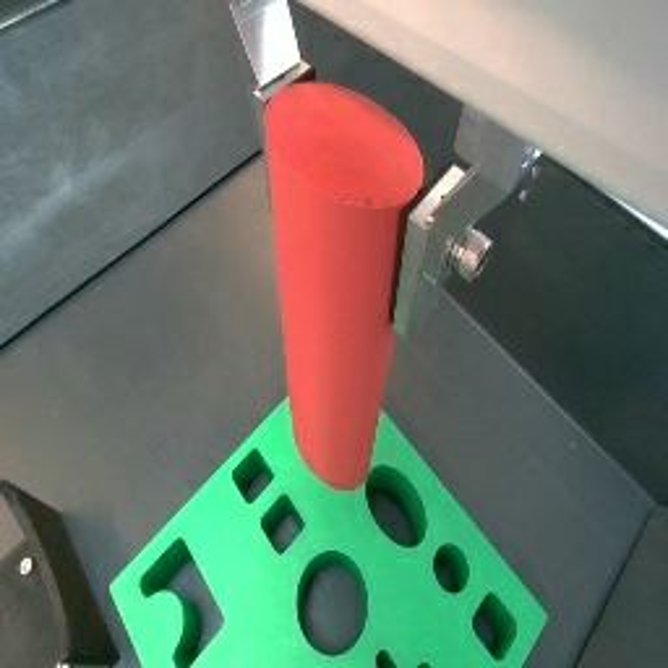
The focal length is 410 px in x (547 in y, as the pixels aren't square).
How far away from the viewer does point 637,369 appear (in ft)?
1.080

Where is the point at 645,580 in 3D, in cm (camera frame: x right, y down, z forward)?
(25.7, 14.9, 32.5)

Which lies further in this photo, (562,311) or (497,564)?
(562,311)

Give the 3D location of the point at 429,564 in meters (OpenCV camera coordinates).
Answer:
(0.077, 0.131, 0.306)

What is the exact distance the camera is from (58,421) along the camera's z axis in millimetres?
407

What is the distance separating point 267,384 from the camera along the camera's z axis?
42.2 cm

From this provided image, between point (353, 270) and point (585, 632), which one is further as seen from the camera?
point (585, 632)

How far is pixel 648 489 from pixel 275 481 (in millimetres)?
340

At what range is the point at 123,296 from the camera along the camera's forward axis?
0.470m

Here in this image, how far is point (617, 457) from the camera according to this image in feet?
1.251

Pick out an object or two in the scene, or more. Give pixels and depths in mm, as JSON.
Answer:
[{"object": "peg", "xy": [335, 288], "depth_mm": 126}]

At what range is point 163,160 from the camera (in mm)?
506

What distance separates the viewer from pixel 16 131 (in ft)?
1.380

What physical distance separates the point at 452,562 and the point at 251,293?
0.959ft

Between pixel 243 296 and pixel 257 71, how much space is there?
346 millimetres

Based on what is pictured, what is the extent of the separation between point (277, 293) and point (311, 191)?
36.4 cm

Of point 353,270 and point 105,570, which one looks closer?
point 353,270

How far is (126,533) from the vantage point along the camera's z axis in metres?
0.363
